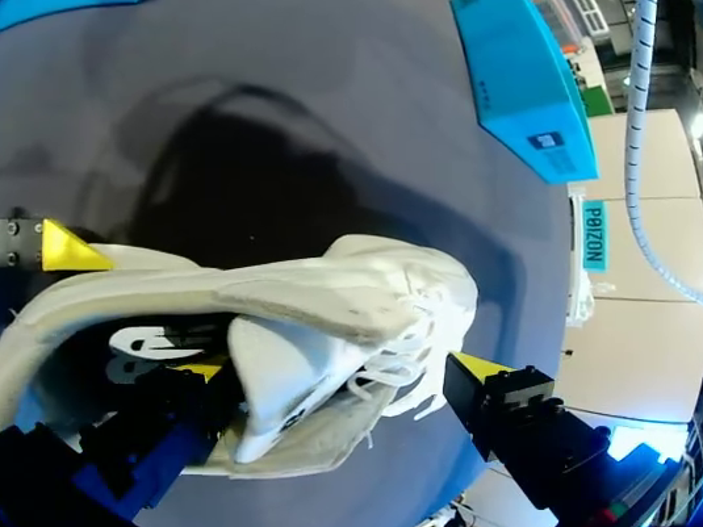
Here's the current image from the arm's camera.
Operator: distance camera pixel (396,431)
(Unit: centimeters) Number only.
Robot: 24
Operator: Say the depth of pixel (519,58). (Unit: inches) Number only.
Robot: 10
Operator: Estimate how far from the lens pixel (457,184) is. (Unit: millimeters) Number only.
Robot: 281
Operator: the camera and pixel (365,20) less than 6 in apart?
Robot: No.
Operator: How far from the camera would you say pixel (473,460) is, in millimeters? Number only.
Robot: 368
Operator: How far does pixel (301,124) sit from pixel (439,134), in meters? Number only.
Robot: 0.16
